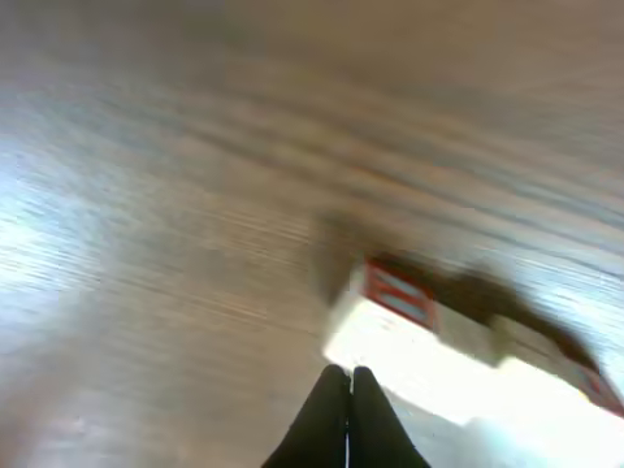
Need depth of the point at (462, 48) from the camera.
about 140 mm
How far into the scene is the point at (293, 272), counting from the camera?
about 184 mm
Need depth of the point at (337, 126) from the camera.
about 157 mm
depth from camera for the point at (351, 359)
about 162 mm
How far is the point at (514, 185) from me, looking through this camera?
about 154 mm
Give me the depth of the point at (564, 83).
about 138 mm
